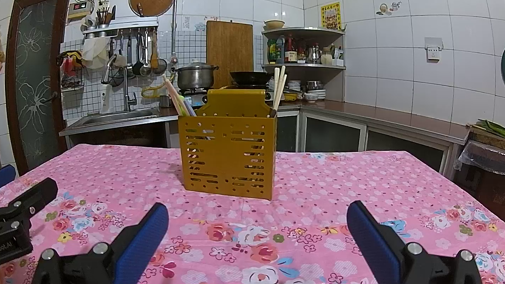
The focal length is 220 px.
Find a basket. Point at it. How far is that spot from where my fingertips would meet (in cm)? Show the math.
Where the fingertips would meet: pixel (258, 198), depth ≈ 12.9 cm
Basket: pixel (229, 143), depth ≈ 32.6 cm
Ahead = object depth - fingertip depth = 32.6 - 12.9 = 19.7 cm
Right of the fingertips ≈ -4.2 cm
Down from the fingertips ≈ -2.9 cm
Straight-line distance = √(ahead² + right² + down²) = √(19.7² + (-4.2)² + (-2.9)²) = 20.4 cm
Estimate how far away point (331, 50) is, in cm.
173.3
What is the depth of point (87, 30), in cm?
104.3
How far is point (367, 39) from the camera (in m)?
1.49
